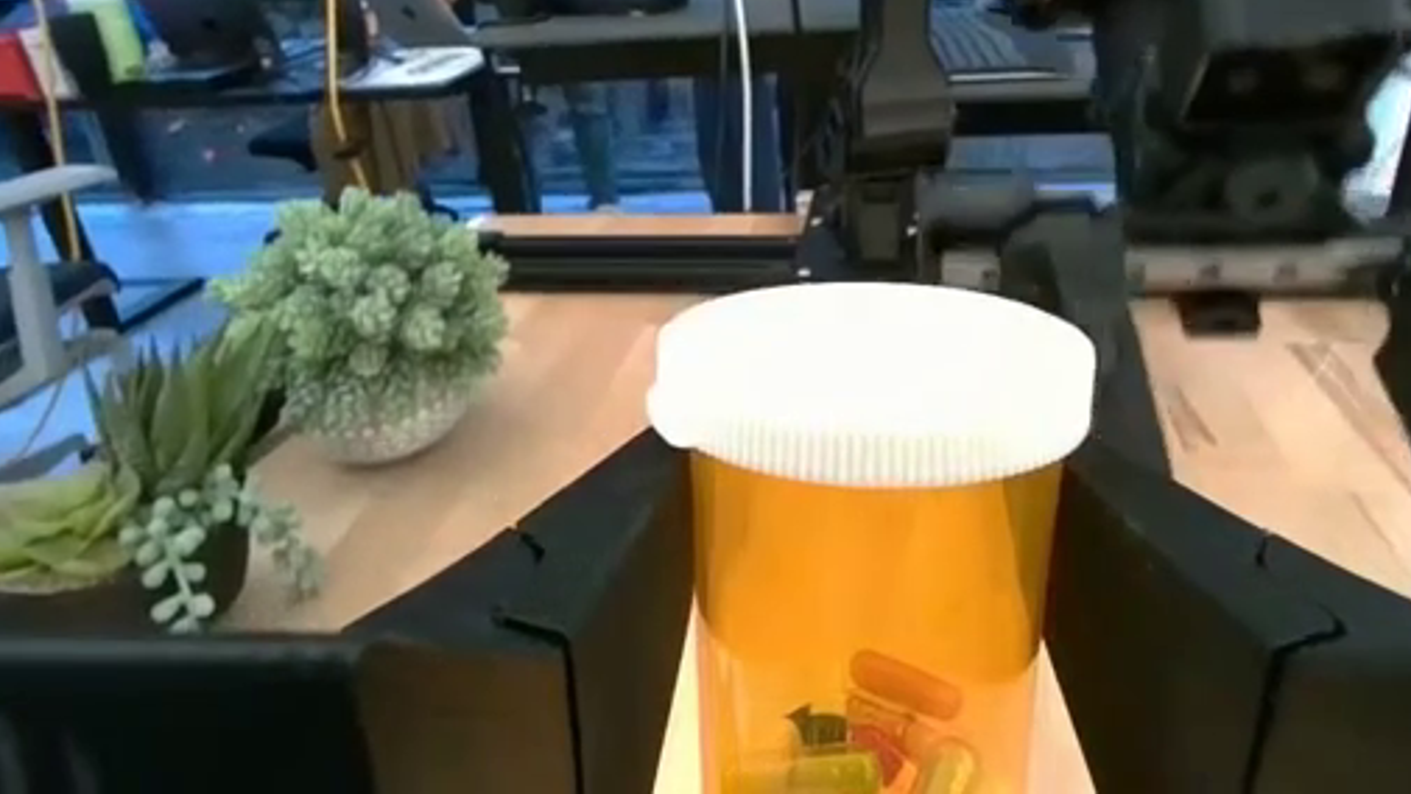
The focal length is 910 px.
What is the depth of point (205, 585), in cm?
36.3
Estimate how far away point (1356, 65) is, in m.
0.217
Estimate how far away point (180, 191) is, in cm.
341.8
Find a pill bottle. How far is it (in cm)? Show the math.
Pixel: (870, 406)
Endpoints: (694, 538), (1051, 538)
Apparent size = 1051 - 694 = 357 px
Physical size ~ 3.5 cm
Distance from the camera = focal length * physical size / apparent size = 910 * 3.5 / 357 = 8.9 cm
